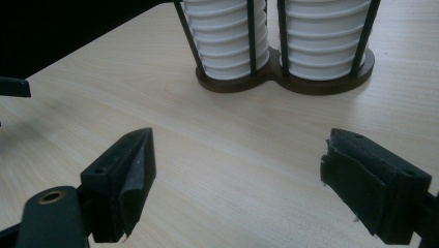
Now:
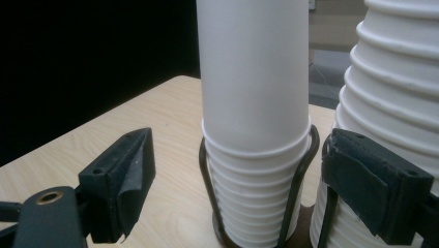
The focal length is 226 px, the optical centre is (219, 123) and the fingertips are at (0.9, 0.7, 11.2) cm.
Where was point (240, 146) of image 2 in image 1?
out of view
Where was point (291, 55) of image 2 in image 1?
out of view
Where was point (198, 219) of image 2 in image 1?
[184, 80]
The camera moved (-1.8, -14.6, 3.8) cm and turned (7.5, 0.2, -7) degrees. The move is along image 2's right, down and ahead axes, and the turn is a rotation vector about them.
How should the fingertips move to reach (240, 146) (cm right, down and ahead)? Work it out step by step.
Same point in image 1: out of view, so can't triangulate
Depth by eye ≈ 15.7 cm
Right of the camera = (x − centre x) × depth / focal length = (240 − 219) × 15.7 / 226 = 1.5 cm
Down from the camera = (y − centre y) × depth / focal length = (146 − 123) × 15.7 / 226 = 1.6 cm
Offset = (right, down, depth) − fingertips = (1.5, 1.6, 15.7) − (0.9, 0.7, 11.2) = (0.6, 0.9, 4.5) cm
Is that point where the fingertips would close? no
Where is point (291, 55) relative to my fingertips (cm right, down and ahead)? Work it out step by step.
Same point in image 1: out of view, so can't triangulate
Depth by eye ≈ 13.6 cm
Right of the camera = (x − centre x) × depth / focal length = (291 − 219) × 13.6 / 226 = 4.3 cm
Down from the camera = (y − centre y) × depth / focal length = (55 − 123) × 13.6 / 226 = -4.1 cm
Offset = (right, down, depth) − fingertips = (4.3, -4.1, 13.6) − (0.9, 0.7, 11.2) = (3.4, -4.8, 2.4) cm
Is that point where the fingertips would close? no
